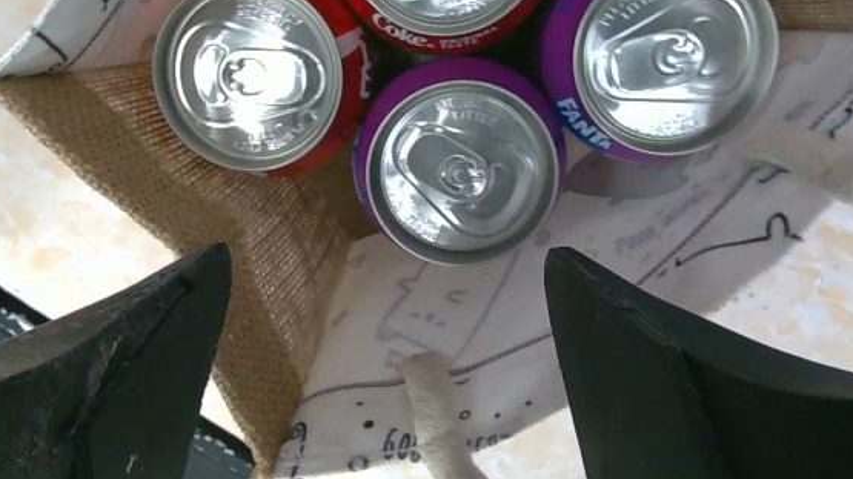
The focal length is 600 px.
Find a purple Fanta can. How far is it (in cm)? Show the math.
Position in the image: (660, 36)
Edge pixels: (556, 2), (760, 104)
Apparent span = √((760 − 556)² + (104 − 2)²) = 228 px
Physical span ≈ 6.2 cm
Distance from the camera = focal length × physical span ÷ apparent span = 600 × 6.2 ÷ 228 = 16.3 cm
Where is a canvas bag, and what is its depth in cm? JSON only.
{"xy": [321, 327], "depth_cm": 20.7}
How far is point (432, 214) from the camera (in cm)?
17.4
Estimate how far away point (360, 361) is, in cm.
18.3
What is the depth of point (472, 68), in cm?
17.1
